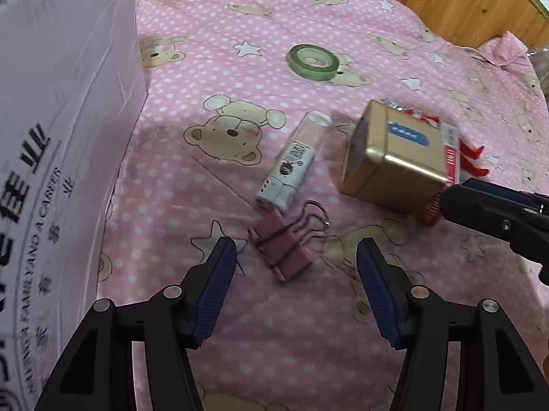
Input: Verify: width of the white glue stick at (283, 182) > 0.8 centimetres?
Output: yep
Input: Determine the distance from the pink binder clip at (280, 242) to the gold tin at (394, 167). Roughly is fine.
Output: 7 centimetres
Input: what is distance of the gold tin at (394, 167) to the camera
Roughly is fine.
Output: 12 centimetres
